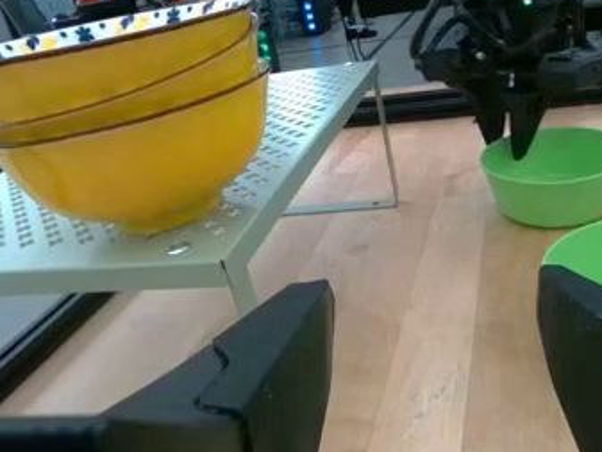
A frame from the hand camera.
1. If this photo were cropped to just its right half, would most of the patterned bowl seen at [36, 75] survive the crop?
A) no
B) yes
A) no
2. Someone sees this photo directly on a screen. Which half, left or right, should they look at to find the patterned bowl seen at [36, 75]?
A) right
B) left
B) left
